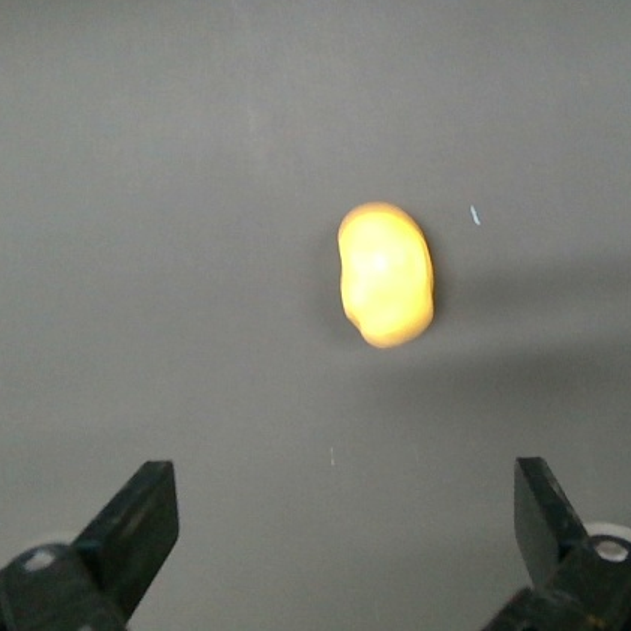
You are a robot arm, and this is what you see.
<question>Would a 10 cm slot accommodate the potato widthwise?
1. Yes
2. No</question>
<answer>1.</answer>
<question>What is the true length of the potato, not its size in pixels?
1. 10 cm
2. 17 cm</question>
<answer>1.</answer>
